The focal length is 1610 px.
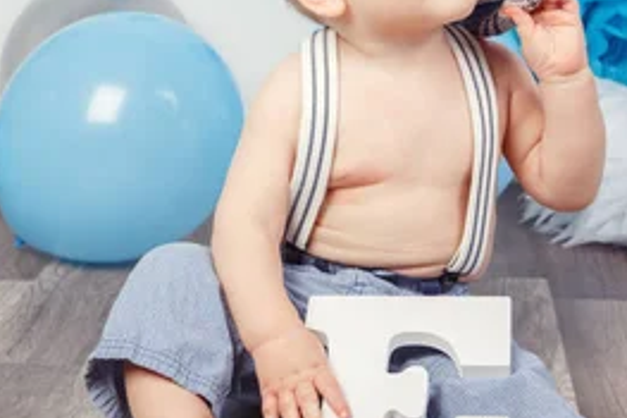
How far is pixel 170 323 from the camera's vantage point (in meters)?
1.47

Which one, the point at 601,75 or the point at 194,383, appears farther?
the point at 601,75

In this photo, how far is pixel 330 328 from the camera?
1449mm

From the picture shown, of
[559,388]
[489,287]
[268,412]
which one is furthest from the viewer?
[489,287]

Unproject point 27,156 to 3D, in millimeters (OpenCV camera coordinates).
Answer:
(-359, -66, 2007)

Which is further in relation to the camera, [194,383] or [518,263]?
[518,263]

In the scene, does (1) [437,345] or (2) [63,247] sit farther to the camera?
(2) [63,247]

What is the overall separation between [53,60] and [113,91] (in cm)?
11

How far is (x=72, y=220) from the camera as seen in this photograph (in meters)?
2.01

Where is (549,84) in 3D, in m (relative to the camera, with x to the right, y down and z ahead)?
(0.22, -0.12, 1.51)

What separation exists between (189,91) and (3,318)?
1.19 ft

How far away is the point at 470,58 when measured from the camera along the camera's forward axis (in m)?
1.57

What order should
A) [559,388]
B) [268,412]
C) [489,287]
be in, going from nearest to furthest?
[268,412], [559,388], [489,287]

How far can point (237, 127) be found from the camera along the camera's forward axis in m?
2.06

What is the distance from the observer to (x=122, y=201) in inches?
78.1

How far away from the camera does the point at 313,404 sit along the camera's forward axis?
138 cm

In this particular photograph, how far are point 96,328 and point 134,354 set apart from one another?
1.41ft

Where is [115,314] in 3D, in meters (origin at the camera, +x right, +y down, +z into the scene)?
(-0.18, 0.10, 1.48)

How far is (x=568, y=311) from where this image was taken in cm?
192

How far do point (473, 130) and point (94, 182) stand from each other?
60 cm

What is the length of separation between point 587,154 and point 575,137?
0.02 meters

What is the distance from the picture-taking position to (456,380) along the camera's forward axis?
4.80 ft

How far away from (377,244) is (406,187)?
64mm
